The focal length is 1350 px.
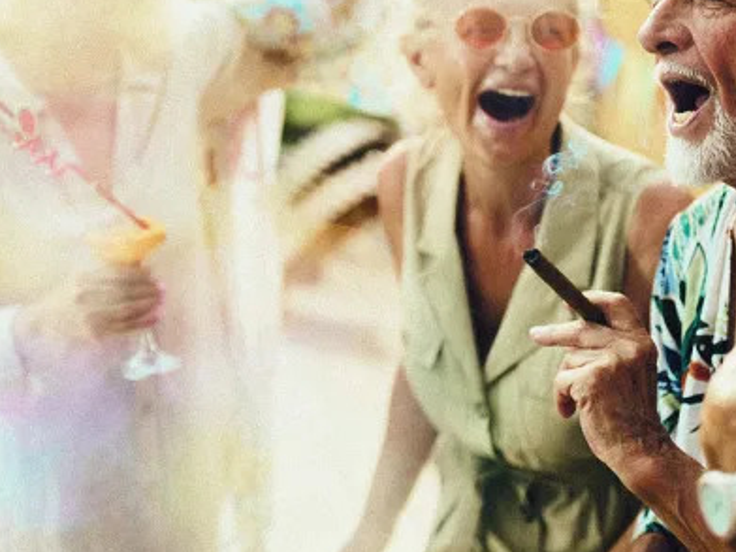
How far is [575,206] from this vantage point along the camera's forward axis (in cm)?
211

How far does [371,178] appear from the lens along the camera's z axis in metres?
5.09

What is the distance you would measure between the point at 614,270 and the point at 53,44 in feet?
3.38

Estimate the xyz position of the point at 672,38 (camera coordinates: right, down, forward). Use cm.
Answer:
(38, -30, 170)

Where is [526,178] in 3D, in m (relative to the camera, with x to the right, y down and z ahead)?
(0.25, -0.16, 2.18)

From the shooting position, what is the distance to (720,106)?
5.51ft

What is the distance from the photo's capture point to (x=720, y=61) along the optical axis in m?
1.67

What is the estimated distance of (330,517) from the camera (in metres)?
4.11

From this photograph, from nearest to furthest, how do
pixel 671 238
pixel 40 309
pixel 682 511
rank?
pixel 682 511 → pixel 671 238 → pixel 40 309

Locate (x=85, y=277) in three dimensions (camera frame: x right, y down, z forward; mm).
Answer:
(-462, 2, 2204)

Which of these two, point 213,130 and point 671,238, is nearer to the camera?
point 671,238

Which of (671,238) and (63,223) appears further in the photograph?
(63,223)

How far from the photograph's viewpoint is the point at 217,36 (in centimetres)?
245

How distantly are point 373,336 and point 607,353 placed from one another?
3713 mm

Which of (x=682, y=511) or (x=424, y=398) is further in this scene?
(x=424, y=398)

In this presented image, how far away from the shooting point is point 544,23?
219 cm

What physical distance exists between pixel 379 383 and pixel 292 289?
52cm

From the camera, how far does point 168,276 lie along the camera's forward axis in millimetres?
2434

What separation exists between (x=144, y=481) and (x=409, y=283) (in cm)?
61

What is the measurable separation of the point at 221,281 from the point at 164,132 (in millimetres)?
304

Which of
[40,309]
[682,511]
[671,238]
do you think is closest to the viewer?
[682,511]

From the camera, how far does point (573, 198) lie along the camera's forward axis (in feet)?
6.92

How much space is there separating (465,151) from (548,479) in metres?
0.54
